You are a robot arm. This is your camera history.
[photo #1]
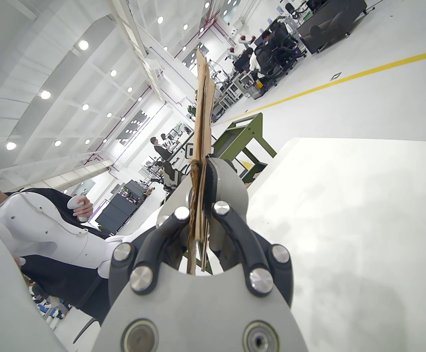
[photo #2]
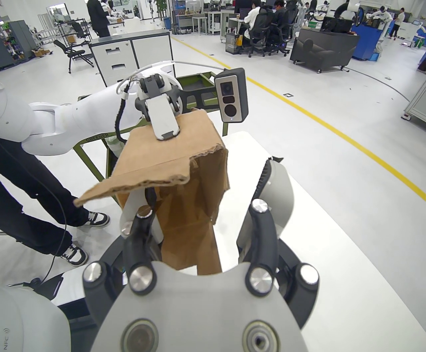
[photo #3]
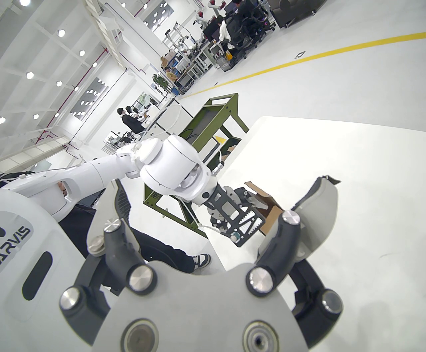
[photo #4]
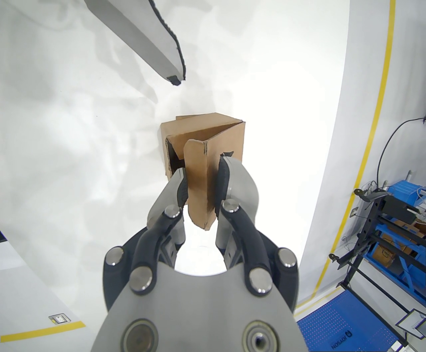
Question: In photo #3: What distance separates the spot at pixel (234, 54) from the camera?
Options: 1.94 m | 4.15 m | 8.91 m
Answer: 4.15 m

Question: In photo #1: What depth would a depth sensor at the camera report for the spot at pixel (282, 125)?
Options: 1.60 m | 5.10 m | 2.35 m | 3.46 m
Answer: 2.35 m

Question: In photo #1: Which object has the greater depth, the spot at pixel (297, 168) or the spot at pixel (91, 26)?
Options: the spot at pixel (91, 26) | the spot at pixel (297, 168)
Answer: the spot at pixel (91, 26)

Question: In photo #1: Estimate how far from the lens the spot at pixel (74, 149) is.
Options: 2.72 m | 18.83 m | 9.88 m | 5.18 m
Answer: 5.18 m

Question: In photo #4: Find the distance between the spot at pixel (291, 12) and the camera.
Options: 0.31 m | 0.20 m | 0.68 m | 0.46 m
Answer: 0.20 m

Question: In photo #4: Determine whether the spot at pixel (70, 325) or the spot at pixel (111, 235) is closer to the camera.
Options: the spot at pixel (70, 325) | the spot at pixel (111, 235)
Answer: the spot at pixel (111, 235)

